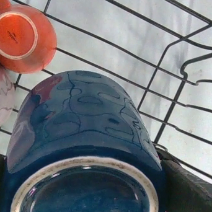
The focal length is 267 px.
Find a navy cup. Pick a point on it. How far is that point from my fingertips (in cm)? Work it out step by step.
Where the fingertips would meet: pixel (86, 166), depth ≈ 14.9 cm
Navy cup: pixel (79, 121), depth ≈ 12.2 cm
Forward = object depth − fingertip depth = 12.2 − 14.9 = -2.7 cm
Right of the fingertips ≈ -0.3 cm
Down from the fingertips ≈ -2.4 cm
Straight-line distance = √(forward² + right² + down²) = √((-2.7)² + (-0.3)² + (-2.4)²) = 3.6 cm
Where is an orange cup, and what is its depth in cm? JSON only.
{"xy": [20, 37], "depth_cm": 22.3}
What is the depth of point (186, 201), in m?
0.11
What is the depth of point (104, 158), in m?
0.11
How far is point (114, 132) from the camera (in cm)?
11.9
